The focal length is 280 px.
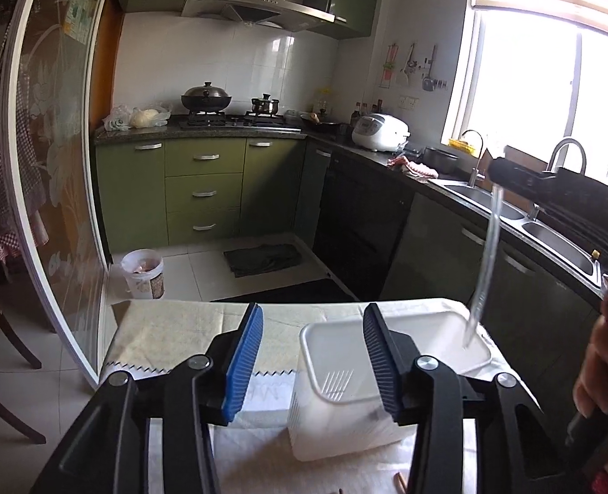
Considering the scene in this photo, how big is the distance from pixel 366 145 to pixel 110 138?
136.4 centimetres

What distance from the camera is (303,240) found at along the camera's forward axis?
1859 mm

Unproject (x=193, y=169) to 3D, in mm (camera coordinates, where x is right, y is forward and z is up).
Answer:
(-610, 1395, 425)

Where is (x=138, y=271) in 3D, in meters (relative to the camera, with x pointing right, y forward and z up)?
(-0.869, 1.260, -0.133)

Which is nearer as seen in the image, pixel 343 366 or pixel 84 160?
pixel 343 366

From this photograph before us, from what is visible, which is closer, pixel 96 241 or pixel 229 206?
pixel 96 241

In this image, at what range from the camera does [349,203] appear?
4.492 ft

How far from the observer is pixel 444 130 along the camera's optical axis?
1358 millimetres

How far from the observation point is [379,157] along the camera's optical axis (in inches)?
50.59

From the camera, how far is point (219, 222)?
5.433 ft

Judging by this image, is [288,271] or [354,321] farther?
[288,271]

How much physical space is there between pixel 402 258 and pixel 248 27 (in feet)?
6.079

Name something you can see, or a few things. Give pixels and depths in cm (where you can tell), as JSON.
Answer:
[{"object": "sink counter", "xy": [511, 211], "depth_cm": 95.3}, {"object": "glass sliding door", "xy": [59, 173]}, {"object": "white plastic container", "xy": [441, 338], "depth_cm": 20.6}, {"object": "spoon", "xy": [487, 258]}]

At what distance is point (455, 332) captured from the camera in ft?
0.653

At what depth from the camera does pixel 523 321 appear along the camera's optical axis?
65.2 centimetres

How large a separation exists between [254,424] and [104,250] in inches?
60.49

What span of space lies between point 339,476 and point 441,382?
0.232 m

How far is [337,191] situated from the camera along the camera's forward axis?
1437 millimetres
